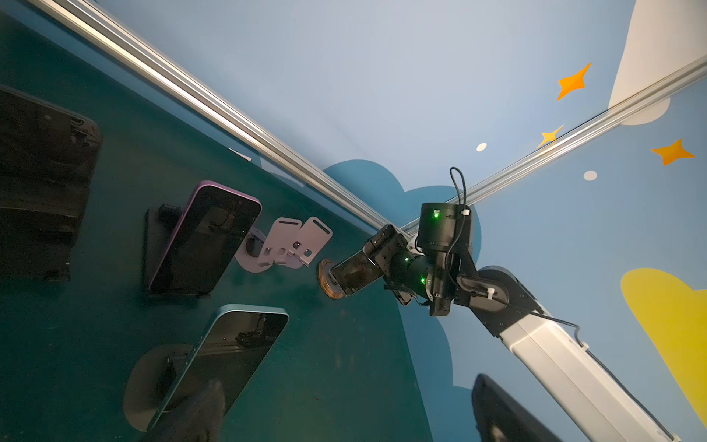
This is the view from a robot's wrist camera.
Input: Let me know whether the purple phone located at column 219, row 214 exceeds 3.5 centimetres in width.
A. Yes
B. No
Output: A. Yes
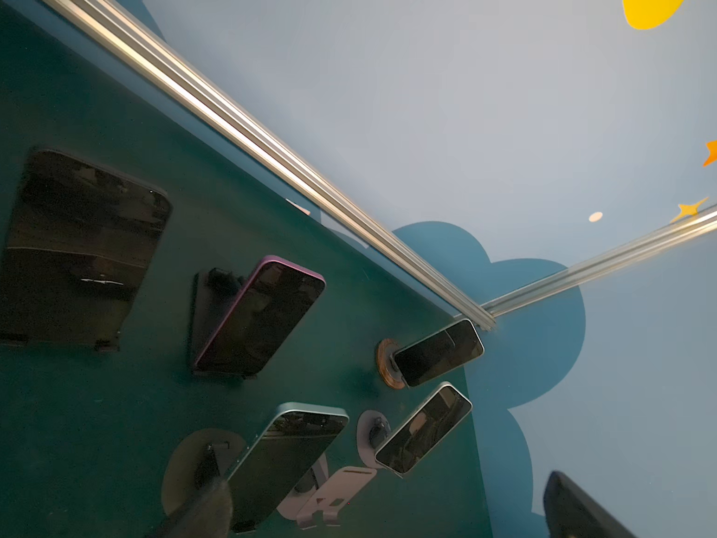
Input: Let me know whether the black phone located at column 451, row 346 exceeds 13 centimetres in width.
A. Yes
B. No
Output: B. No
